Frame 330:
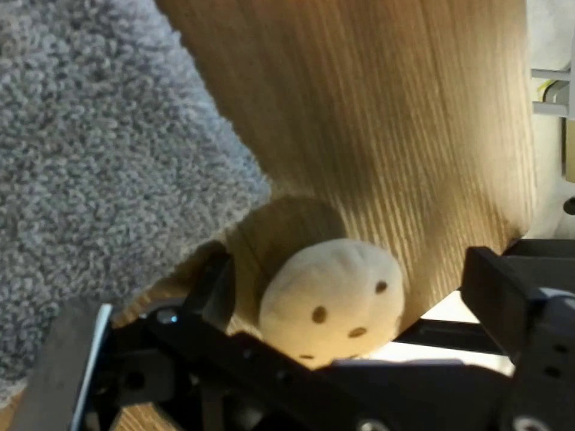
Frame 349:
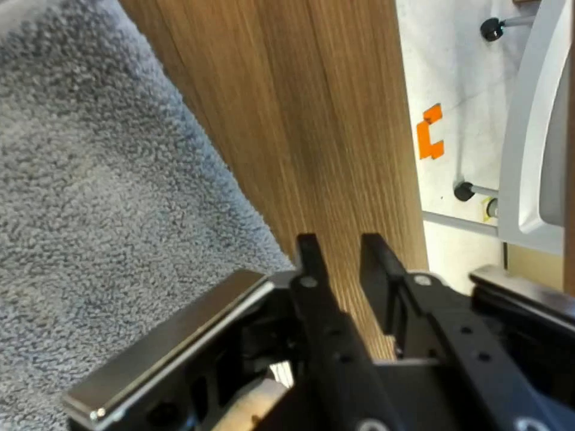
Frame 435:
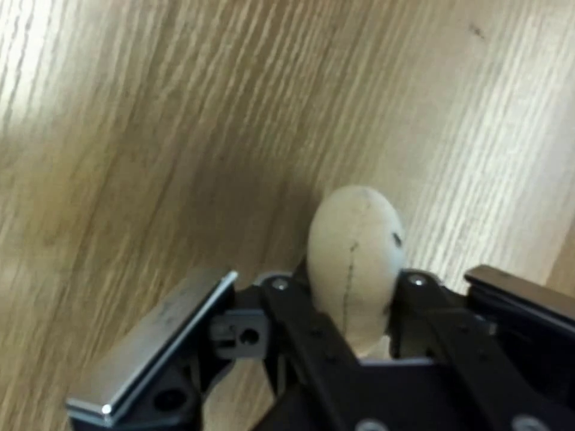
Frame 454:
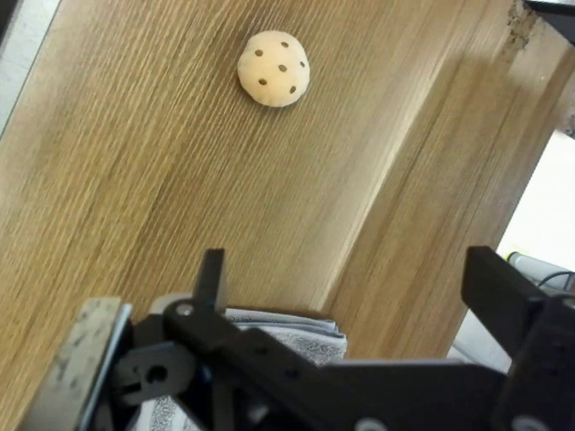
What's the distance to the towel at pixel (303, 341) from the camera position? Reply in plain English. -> From the viewpoint of this photo, the towel at pixel (303, 341) is 394 mm away.
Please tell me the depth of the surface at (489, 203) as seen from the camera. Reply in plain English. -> The range from the camera to the surface at (489, 203) is 457 mm.
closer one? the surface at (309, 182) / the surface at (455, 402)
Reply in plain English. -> From the camera's viewpoint, the closer of the surface at (309, 182) and the surface at (455, 402) is the surface at (455, 402).
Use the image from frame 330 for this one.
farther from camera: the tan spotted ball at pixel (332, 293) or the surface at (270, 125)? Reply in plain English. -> Of the tan spotted ball at pixel (332, 293) and the surface at (270, 125), the one farther from the camera is the tan spotted ball at pixel (332, 293).
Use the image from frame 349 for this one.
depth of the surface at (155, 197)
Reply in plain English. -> The surface at (155, 197) has a depth from the camera of 189 mm.
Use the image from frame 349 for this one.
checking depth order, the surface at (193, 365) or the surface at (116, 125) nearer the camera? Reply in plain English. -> Of the two, the surface at (193, 365) and the surface at (116, 125), the one nearest the camera is the surface at (193, 365).
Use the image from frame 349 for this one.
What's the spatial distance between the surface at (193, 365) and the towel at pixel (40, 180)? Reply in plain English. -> The surface at (193, 365) and the towel at pixel (40, 180) are 111 mm apart.
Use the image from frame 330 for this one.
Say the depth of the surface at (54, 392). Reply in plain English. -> The surface at (54, 392) lies at roughly 84 mm from the camera.
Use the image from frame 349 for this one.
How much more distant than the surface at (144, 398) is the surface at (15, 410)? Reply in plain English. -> The extra depth of the surface at (15, 410) over the surface at (144, 398) is 85 mm.
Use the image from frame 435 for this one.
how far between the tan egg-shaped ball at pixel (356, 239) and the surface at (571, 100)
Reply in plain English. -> The straight-line distance between the tan egg-shaped ball at pixel (356, 239) and the surface at (571, 100) is 138 mm.
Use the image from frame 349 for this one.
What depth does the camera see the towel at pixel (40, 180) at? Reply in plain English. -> The towel at pixel (40, 180) has a depth from the camera of 163 mm.
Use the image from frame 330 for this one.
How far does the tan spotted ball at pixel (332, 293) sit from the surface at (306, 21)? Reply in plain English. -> As the crow flies, the surface at (306, 21) to the tan spotted ball at pixel (332, 293) is 99 mm.
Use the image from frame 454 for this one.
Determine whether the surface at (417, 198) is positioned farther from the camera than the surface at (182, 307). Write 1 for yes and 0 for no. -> 1
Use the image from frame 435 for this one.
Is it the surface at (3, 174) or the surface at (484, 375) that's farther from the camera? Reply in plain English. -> Between the surface at (3, 174) and the surface at (484, 375), the object deeper in the scene is the surface at (3, 174).
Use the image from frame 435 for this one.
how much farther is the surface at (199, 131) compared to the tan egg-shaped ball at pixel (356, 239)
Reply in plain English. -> The camera's distance to the surface at (199, 131) is greater than its distance to the tan egg-shaped ball at pixel (356, 239) by 24 mm.
